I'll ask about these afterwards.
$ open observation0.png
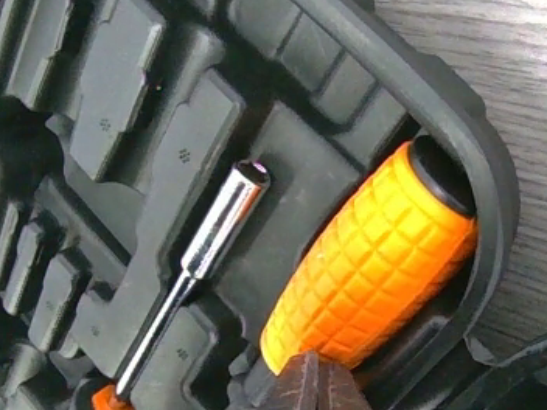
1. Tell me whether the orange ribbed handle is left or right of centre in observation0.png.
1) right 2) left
1)
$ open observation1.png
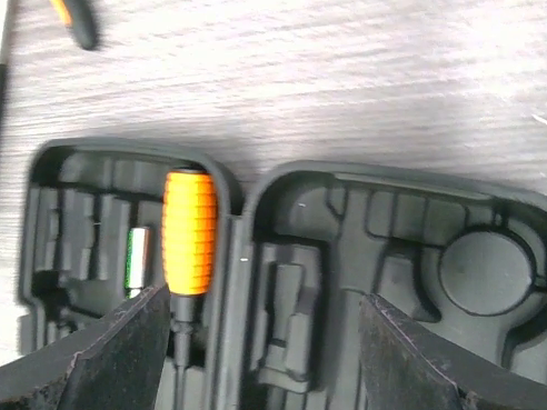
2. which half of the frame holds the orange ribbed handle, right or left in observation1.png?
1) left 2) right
1)
